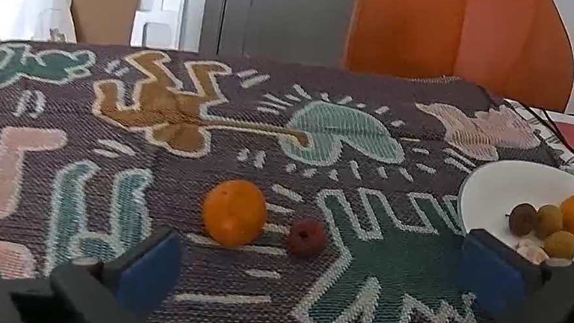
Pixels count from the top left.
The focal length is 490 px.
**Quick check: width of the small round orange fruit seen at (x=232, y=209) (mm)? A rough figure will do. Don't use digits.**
Thirty-nine millimetres.

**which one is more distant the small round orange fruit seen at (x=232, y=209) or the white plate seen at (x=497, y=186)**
The white plate.

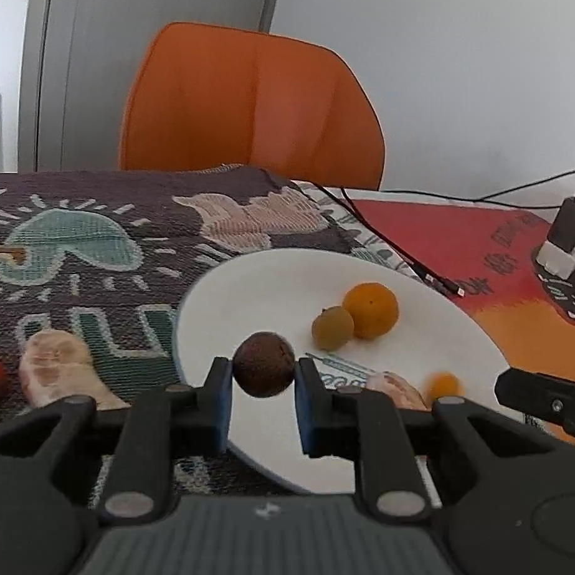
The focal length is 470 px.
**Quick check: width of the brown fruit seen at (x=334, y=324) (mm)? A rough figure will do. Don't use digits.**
Twenty-nine millimetres.

